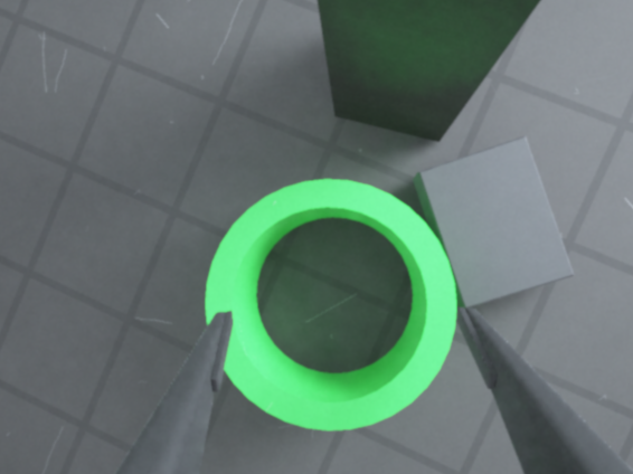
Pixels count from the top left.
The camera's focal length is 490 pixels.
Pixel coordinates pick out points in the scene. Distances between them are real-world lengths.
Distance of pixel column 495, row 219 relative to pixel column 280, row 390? 11.5 cm
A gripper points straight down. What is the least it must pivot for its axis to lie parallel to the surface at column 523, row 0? 0 degrees
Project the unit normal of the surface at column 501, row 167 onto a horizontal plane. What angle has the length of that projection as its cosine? 90 degrees
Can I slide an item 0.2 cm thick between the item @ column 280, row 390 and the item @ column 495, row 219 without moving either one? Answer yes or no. yes
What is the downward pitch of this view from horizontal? 85 degrees
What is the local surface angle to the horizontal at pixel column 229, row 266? 0 degrees
